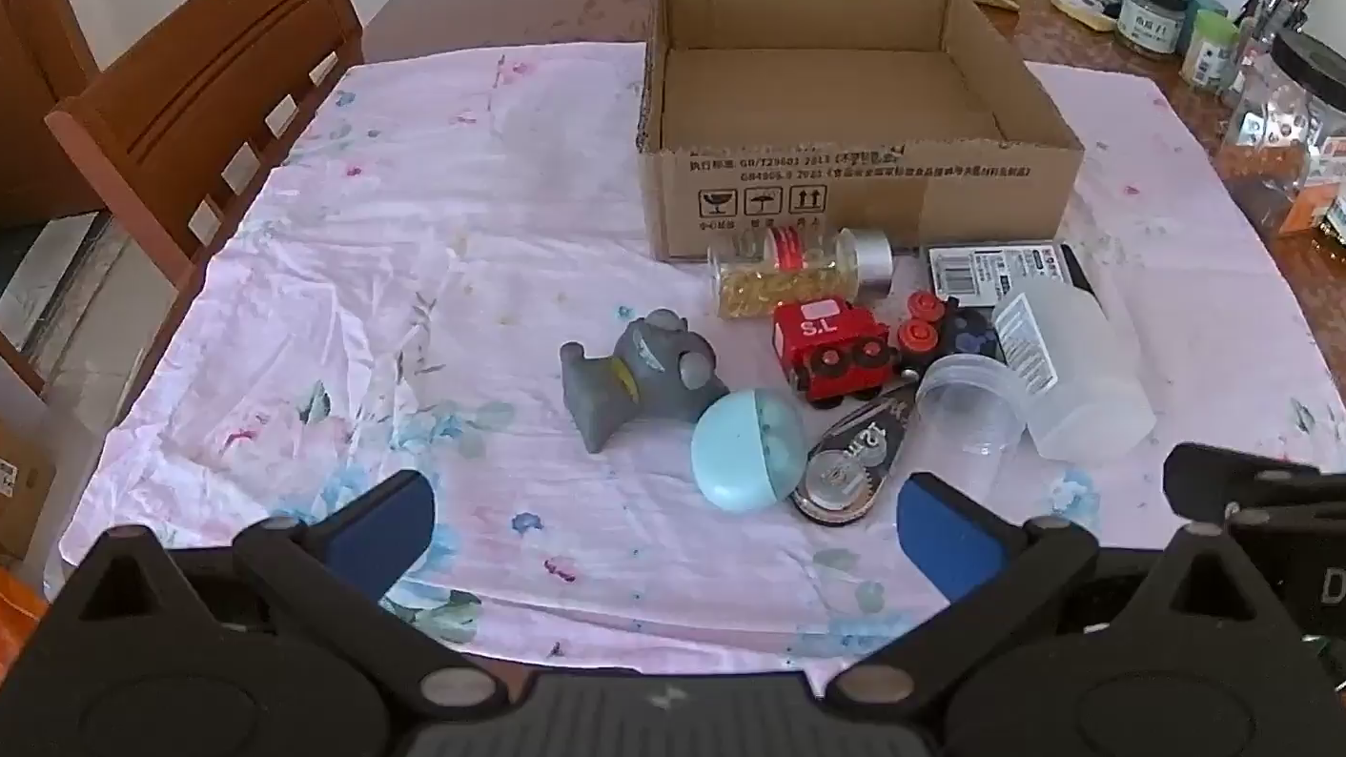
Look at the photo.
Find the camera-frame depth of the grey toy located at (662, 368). It's roughly 313 mm from the lens.
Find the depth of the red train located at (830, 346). It's roughly 331 mm from the lens.
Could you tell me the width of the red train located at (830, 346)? roughly 53 mm
